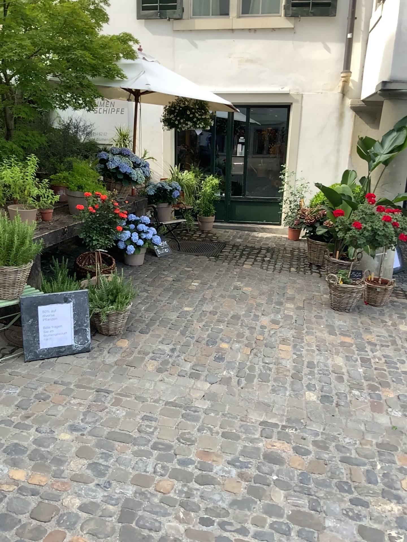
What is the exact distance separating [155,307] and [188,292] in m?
0.53

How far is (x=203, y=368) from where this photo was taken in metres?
3.17

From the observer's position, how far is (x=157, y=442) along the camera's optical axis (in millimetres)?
2326

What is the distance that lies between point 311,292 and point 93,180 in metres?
2.52

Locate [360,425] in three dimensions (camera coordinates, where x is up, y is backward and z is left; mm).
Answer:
(-938, -2633, -920)

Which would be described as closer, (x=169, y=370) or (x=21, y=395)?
(x=21, y=395)

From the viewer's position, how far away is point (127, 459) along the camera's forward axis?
2.18 metres

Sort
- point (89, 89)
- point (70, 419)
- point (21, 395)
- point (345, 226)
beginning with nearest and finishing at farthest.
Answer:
point (70, 419) → point (21, 395) → point (89, 89) → point (345, 226)

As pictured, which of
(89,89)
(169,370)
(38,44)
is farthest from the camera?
(89,89)

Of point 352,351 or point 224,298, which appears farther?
point 224,298

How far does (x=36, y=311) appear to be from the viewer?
3078 mm

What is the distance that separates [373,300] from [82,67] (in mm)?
3474

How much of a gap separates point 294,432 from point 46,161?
3404 mm

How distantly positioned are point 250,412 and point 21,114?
2.96m

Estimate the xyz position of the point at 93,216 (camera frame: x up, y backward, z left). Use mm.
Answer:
(396, -3633, 881)

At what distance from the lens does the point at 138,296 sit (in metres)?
4.39

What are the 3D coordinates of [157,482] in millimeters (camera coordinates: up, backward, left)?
(-991, -2051, 208)

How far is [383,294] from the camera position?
15.2ft

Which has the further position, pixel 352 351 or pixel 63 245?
pixel 63 245

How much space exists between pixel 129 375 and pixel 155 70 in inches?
138

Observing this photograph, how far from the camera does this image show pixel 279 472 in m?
2.19

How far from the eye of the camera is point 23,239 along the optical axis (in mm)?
3027

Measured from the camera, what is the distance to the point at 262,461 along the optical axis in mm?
2252
